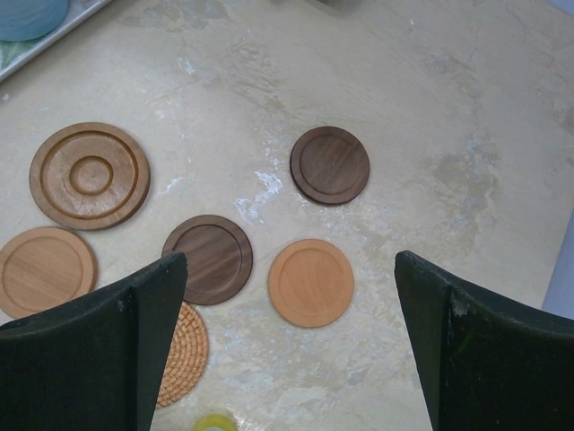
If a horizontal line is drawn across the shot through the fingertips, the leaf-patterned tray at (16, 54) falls above it.
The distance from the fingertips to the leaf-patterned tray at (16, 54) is 39.7 centimeters.
